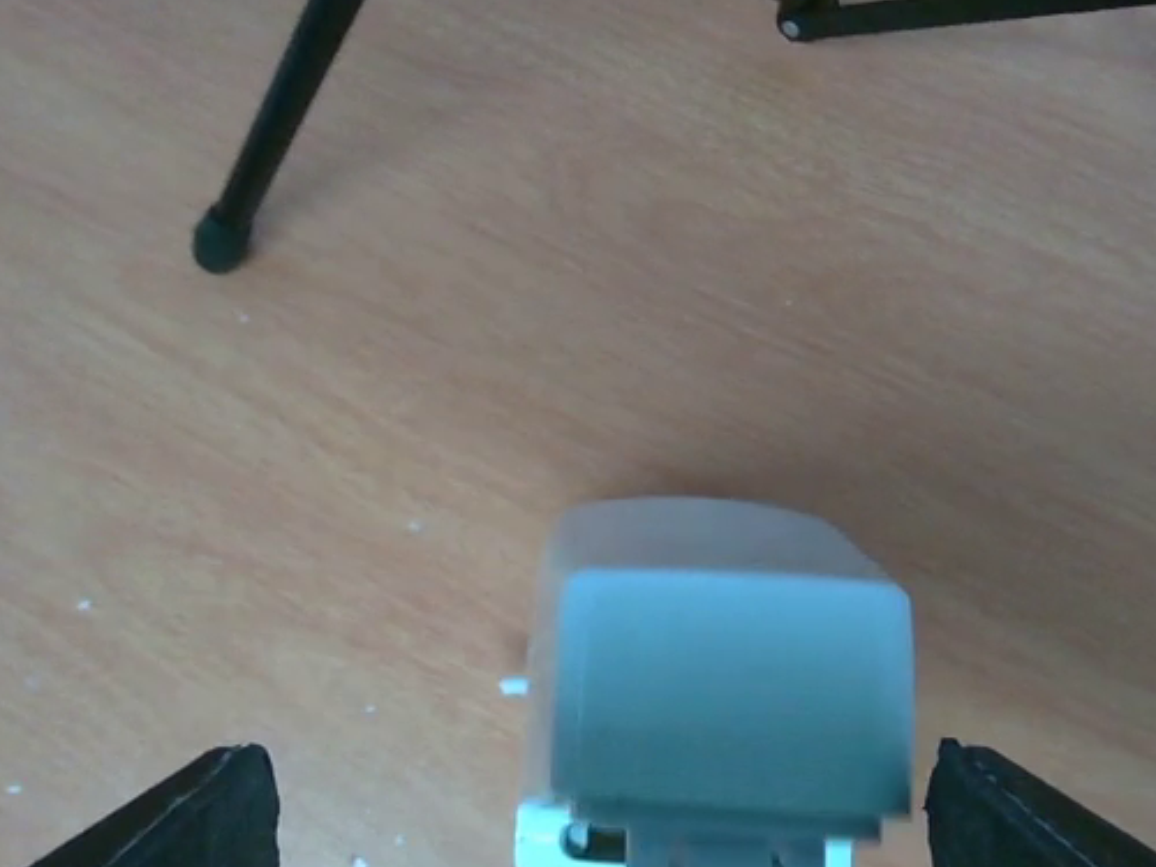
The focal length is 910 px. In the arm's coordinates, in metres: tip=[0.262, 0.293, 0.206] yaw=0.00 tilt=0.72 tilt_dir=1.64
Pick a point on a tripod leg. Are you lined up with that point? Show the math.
Tripod leg: pixel (320, 12)
Going straight down, the gripper lands at: (600, 796)
Gap right in the image ≈ -0.081 m
Gap up in the image ≈ 0.188 m
Image right, in the arm's axes = (cos(yaw), sin(yaw)) = (cos(0.00), sin(0.00)) = (1.000, 0.000)
Image up, in the arm's axes = (-sin(yaw), cos(yaw)) = (0.000, 1.000)
Move = gap right × image right + gap up × image up = -0.081 × (1.000, 0.000) + 0.188 × (0.000, 1.000) = (-0.081, 0.188) m
New position = tip + move = (0.262, 0.293) + (-0.081, 0.188) = (0.181, 0.481) m
Length of the move = √((-0.081)² + 0.188²) = 0.205 m
Lined up (within 0.02 m)? 0.205 ≥ 0.02, so no
